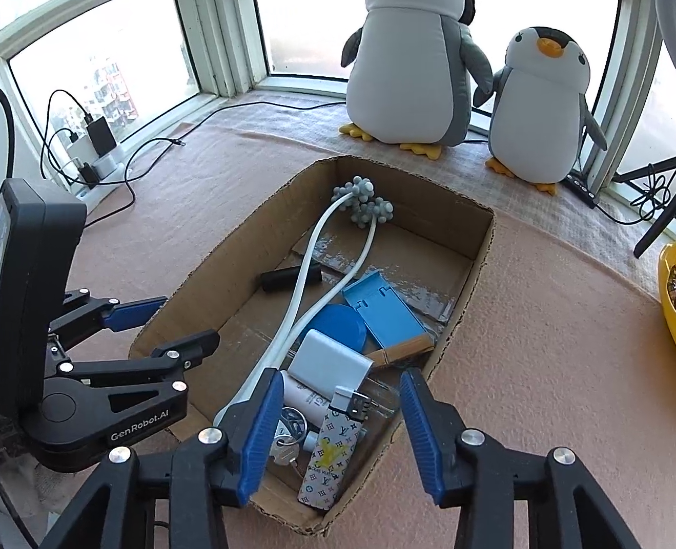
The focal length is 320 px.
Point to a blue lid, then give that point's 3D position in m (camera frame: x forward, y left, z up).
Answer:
(336, 323), at (0.230, 0.001, -0.036)

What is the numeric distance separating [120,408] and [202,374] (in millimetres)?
122

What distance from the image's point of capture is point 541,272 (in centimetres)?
26.6

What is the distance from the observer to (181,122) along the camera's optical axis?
21.02 inches

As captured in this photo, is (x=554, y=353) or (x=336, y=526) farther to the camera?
(x=554, y=353)

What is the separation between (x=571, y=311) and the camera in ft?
0.78

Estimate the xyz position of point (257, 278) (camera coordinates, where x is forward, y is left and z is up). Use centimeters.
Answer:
(26.8, 6.9, -0.3)

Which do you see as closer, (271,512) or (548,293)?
(271,512)

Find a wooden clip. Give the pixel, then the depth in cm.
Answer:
(401, 351), 20.8 cm

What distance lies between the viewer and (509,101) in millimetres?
296

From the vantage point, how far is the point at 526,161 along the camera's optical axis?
327mm

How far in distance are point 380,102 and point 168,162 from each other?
34.1 centimetres

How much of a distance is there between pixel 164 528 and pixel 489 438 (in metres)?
0.24

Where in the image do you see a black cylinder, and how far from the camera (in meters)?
(283,278), 0.261 meters

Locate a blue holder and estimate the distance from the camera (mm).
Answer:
(385, 315), 237 mm

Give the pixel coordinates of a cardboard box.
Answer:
(472, 267)

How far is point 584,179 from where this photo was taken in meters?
0.35

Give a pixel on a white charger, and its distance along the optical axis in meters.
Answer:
[329, 364], 0.190 meters

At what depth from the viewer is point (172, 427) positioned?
0.504ft

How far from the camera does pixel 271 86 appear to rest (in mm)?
576

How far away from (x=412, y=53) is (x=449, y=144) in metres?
0.13

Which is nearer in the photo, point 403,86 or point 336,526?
point 336,526

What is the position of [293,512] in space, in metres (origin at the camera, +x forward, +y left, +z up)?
(0.136, 0.025, -0.129)
